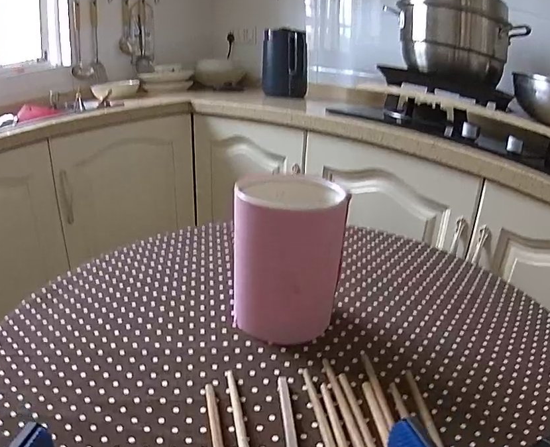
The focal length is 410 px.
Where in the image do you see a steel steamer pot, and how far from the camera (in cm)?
[455, 27], 79.7 cm

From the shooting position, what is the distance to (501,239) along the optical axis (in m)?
0.676

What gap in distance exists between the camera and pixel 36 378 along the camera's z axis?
9.52 inches

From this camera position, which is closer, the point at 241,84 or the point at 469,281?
the point at 469,281

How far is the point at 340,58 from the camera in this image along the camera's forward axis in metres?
1.451

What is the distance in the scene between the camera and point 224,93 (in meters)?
1.343

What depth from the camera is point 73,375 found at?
0.820 feet

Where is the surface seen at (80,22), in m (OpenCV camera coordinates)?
(-0.698, -0.819, 1.312)

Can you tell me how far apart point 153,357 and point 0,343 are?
13.9cm

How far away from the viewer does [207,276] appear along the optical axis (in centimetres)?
39.1

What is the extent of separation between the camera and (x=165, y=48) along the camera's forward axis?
161.8 cm

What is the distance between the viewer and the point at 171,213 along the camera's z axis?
1202 millimetres

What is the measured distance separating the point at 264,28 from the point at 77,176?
108.8cm

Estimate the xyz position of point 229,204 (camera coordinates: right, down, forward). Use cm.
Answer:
(-13.0, -5.6, 117.6)

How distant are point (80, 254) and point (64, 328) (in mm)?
770

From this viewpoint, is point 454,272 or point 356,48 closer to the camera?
point 454,272

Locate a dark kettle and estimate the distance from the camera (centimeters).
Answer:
(284, 62), 121.7 centimeters

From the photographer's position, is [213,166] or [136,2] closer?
[213,166]

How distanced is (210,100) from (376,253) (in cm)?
81.4
